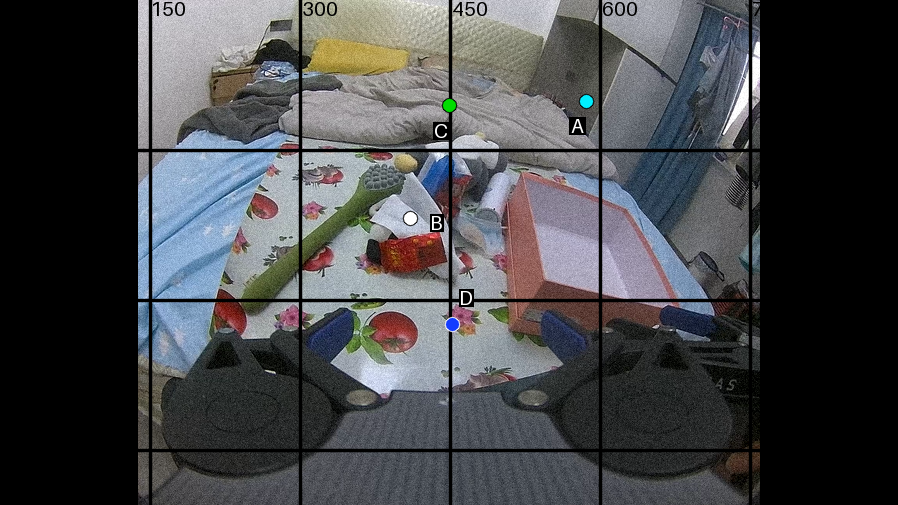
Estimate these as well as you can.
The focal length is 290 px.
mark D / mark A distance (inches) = 88.1
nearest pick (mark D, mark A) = mark D
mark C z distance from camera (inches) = 35.0
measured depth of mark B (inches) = 19.3
